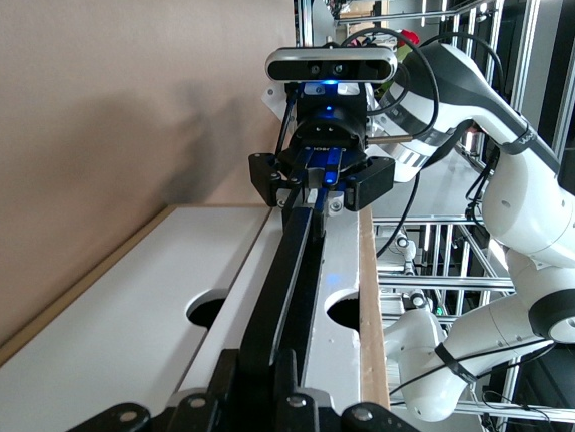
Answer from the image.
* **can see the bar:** Yep.
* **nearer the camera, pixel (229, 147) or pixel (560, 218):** pixel (560, 218)
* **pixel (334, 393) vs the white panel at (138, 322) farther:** white panel at (138, 322)
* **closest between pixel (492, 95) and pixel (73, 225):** pixel (73, 225)
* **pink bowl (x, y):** Pink bowl not visible.
